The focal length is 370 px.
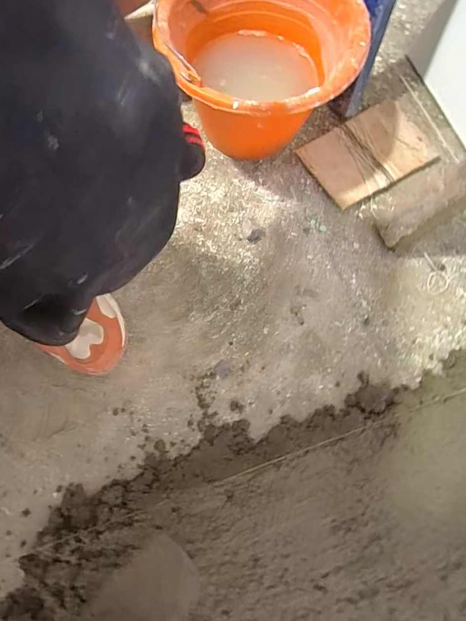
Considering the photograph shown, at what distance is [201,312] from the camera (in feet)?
1.691

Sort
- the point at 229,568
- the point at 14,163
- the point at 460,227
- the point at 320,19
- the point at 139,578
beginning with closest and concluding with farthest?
the point at 14,163 → the point at 139,578 → the point at 229,568 → the point at 320,19 → the point at 460,227

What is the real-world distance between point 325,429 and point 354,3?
52.0 cm

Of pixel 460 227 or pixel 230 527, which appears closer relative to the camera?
pixel 230 527

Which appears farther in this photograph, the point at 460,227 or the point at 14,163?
the point at 460,227

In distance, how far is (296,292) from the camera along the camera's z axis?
527 millimetres

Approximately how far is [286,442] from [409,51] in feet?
2.133

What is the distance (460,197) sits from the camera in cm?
45.2

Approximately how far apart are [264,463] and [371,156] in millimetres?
461

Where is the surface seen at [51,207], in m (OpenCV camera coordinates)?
(-0.051, -0.029, 0.097)

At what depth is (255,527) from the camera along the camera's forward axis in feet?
1.431

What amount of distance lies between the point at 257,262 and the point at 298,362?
0.150 metres

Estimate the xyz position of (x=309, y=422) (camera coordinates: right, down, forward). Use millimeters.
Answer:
(95, 140, 488)

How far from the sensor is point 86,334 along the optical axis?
1.467 ft

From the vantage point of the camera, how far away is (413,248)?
0.546 m

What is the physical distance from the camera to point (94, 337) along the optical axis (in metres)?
0.447

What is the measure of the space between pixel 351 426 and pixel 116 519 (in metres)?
0.294

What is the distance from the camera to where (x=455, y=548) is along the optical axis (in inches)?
17.49

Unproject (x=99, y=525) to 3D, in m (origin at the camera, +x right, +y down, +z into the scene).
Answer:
(-0.153, 0.242, 0.426)

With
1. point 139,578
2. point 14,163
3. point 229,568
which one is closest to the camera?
point 14,163

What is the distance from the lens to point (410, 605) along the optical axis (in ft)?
1.410

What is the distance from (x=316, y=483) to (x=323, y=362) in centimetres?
14.7

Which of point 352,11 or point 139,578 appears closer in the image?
point 139,578
